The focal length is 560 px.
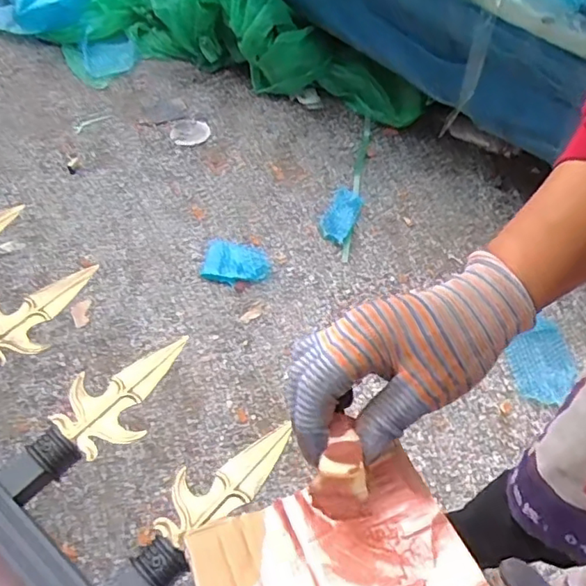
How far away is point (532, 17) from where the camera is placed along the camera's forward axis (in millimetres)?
1135

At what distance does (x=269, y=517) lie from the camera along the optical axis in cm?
35.1

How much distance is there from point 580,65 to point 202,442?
1100mm

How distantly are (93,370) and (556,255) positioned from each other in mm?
1059

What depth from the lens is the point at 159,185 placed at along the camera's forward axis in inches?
59.21

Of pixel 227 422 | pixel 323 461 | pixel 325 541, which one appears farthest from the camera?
pixel 227 422

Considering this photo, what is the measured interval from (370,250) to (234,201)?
38.5 cm

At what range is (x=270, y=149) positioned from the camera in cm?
163.1

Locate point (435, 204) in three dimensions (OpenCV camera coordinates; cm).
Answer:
(38.2, -23.6, 151.3)

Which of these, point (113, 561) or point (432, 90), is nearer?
point (113, 561)

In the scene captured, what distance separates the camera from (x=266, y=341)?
1.256 metres

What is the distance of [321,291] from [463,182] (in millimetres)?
544

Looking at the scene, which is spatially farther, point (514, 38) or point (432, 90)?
point (432, 90)

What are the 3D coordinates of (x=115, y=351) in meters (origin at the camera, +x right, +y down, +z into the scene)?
(-0.391, 0.128, 1.216)

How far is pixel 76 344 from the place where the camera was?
1.213 m

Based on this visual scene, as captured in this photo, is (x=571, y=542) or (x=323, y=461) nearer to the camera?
(x=323, y=461)

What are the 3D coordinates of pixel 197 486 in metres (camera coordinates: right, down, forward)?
(-0.184, 0.372, 1.061)

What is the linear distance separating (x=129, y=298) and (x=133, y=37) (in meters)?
0.972

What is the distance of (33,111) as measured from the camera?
1.621m

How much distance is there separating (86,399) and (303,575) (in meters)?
0.270

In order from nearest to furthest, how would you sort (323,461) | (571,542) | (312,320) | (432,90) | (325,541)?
(323,461), (325,541), (571,542), (312,320), (432,90)

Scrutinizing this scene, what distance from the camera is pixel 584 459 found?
46.1cm

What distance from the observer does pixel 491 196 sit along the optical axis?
152.2 centimetres
